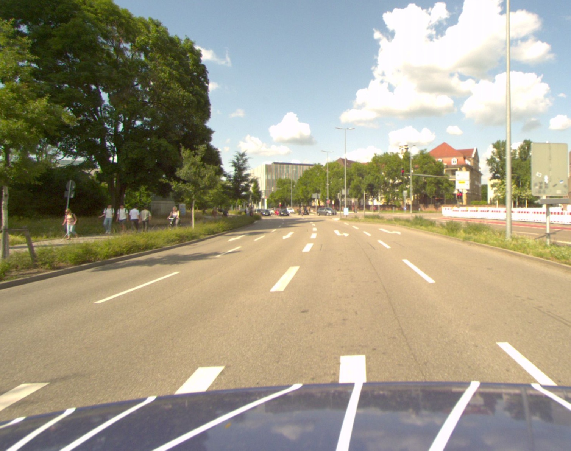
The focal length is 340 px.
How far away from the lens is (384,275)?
787 cm

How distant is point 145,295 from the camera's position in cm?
794

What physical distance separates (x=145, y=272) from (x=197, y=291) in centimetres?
361

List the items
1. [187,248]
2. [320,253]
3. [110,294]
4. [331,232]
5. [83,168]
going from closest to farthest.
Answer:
[110,294], [320,253], [187,248], [331,232], [83,168]

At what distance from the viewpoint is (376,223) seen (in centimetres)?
2859

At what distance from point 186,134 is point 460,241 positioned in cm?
2510

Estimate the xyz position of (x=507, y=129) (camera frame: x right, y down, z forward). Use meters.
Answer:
(8.05, -3.48, 10.98)

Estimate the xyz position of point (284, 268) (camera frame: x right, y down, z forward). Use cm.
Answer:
(6, 121, 997)

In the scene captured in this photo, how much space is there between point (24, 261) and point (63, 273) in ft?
3.07

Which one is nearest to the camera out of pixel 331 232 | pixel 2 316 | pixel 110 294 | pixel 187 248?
pixel 2 316

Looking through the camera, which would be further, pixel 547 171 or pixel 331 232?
pixel 331 232

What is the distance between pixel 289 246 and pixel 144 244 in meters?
5.61

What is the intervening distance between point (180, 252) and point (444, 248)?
10810 millimetres

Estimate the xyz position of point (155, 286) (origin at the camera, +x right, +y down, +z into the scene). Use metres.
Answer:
(-2.84, 1.38, 8.85)

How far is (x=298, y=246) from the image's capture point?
15.7 meters

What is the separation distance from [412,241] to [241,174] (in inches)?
819

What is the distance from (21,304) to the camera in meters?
8.00

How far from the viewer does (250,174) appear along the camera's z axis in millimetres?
33372

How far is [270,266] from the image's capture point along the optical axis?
10.6 metres

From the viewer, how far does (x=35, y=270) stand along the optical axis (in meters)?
10.6

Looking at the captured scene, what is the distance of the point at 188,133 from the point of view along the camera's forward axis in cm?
3106

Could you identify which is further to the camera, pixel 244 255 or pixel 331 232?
pixel 331 232

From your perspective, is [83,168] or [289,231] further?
[83,168]
